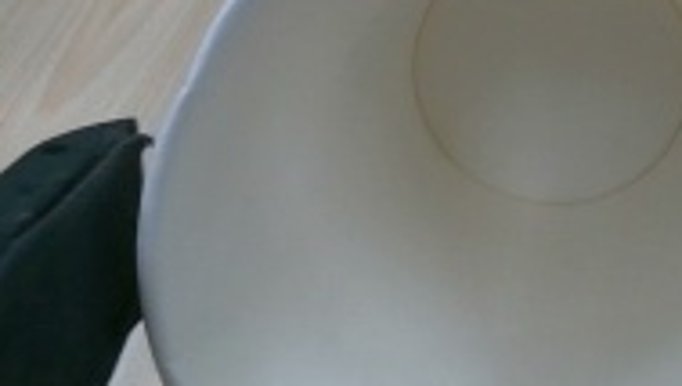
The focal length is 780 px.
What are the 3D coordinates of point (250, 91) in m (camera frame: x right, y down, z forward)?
(-0.009, -0.011, 0.081)

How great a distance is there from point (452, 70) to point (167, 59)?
192mm

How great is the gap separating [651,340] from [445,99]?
0.167 feet

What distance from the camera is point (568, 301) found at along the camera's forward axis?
4.13 inches

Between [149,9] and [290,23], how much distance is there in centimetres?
24.8

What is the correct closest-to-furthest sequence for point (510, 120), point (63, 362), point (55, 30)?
point (63, 362) → point (510, 120) → point (55, 30)

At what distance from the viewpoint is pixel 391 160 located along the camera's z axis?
0.117 m

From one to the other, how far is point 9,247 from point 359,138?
5.0 cm

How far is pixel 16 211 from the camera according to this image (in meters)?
0.075

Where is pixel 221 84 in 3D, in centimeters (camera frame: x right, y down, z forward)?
(-1.1, -1.1, 7.6)

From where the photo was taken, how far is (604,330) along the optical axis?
98 mm

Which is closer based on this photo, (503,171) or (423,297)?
(423,297)

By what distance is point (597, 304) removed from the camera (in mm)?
102

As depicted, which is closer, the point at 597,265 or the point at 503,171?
the point at 597,265

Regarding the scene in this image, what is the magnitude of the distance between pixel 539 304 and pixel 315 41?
0.047 metres

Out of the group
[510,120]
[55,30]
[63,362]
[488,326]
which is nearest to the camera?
[63,362]

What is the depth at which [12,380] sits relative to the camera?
2.83 inches

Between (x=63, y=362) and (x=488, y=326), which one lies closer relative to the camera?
(x=63, y=362)

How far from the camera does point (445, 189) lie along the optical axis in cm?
12.4

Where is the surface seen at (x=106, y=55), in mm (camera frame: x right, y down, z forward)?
(-86, -52, 295)

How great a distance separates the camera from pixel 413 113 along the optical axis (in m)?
0.125

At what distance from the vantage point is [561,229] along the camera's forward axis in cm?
12.1
